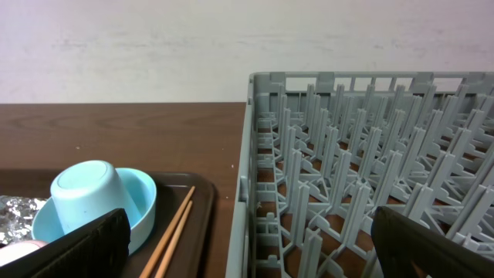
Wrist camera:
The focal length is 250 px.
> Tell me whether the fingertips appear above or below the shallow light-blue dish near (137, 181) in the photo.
below
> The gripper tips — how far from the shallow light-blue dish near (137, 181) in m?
0.254 metres
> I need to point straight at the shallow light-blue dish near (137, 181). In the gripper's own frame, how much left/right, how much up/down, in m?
0.134 metres to the left / 0.107 metres down
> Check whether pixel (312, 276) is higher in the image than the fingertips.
no
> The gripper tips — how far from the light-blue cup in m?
0.202 metres
